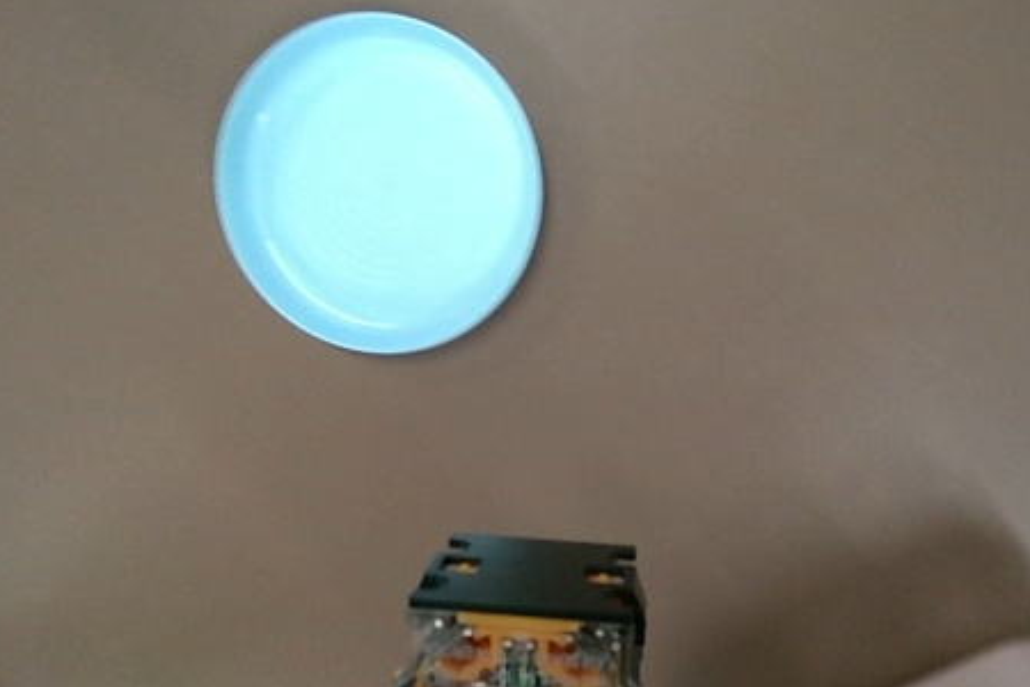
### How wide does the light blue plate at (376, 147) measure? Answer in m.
About 0.188 m.

